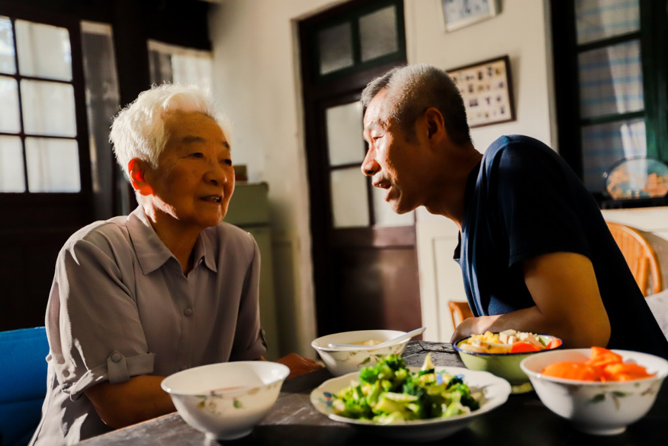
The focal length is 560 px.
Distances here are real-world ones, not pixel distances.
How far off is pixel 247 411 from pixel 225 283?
81cm

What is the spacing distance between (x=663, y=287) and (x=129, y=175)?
2.31m

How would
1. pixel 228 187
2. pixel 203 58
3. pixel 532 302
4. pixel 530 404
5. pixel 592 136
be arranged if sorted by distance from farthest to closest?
pixel 203 58, pixel 592 136, pixel 228 187, pixel 532 302, pixel 530 404

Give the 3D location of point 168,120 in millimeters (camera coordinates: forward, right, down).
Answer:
(1423, -423, -263)

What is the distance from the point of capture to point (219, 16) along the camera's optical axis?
4820mm

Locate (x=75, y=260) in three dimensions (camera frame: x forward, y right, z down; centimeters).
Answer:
(122, -57, 8)

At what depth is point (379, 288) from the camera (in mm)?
4070

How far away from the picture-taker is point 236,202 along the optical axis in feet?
13.4

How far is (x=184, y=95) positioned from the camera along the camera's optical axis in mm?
1470

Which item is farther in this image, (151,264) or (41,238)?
(41,238)

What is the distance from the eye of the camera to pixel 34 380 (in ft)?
4.48

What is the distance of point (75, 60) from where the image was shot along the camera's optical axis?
3975mm

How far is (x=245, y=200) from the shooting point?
13.6ft

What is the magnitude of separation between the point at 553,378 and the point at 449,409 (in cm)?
14

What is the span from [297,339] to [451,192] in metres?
3.20

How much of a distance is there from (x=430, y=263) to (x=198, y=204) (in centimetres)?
234

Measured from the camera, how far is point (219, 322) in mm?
1499

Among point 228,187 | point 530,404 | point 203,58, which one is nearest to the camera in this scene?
point 530,404

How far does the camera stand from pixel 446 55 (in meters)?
3.34

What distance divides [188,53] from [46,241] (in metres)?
1.96

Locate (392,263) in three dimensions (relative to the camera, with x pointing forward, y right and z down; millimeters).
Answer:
(3961, 420, 285)

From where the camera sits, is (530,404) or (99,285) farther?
(99,285)

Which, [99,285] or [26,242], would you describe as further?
[26,242]
